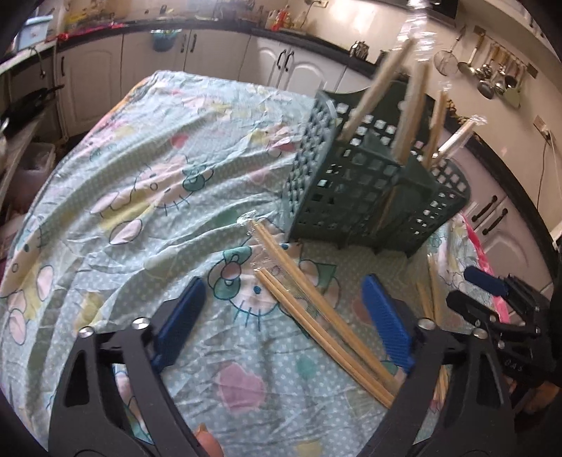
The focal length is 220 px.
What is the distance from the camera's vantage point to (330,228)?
0.195 m

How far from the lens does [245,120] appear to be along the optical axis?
1.062 ft

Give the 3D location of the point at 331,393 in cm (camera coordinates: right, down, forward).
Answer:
(3.7, 12.3, 11.9)

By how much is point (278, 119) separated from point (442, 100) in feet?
0.901

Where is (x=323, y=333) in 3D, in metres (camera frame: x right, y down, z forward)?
(0.032, 0.083, 0.148)

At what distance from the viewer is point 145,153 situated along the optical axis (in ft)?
0.687

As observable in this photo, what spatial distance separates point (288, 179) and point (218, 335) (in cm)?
16.1

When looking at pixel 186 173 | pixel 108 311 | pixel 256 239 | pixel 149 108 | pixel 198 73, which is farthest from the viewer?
pixel 198 73

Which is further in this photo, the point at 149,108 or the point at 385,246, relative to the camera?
the point at 149,108

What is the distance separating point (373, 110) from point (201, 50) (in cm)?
134.6

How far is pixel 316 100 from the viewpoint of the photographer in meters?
0.160

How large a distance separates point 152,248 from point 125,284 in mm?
39

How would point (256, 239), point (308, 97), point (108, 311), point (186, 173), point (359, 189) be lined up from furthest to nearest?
1. point (308, 97)
2. point (186, 173)
3. point (256, 239)
4. point (359, 189)
5. point (108, 311)

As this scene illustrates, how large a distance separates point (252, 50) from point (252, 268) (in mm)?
1476

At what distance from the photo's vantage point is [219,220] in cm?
18.6

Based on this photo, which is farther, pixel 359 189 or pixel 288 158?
pixel 288 158

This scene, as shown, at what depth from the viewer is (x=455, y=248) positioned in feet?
0.961

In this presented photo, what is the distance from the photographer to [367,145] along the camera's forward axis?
0.176 meters

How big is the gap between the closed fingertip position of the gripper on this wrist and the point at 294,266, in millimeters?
47

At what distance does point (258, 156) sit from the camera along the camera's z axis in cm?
26.1

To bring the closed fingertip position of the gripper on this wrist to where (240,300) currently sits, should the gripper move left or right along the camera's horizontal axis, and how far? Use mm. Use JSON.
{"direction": "left", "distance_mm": 29}

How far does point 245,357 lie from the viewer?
12.4cm

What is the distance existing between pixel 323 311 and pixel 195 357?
0.101m

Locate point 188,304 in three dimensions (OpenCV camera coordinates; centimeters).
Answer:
(-4.3, 3.8, 9.0)

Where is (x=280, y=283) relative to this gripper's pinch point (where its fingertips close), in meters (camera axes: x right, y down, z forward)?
(0.000, 0.012, 0.034)

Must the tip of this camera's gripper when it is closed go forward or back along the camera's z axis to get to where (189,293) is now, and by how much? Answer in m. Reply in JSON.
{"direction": "back", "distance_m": 0.034}

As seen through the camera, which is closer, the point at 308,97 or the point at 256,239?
the point at 256,239
